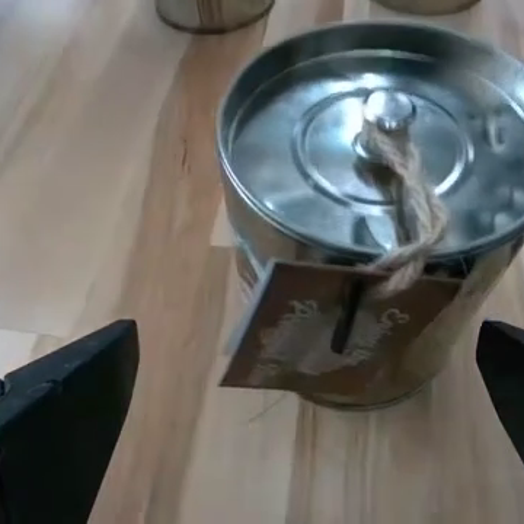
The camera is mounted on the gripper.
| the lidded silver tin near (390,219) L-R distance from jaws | right by 1.5 cm |
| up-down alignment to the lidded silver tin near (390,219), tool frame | up by 3.2 cm |
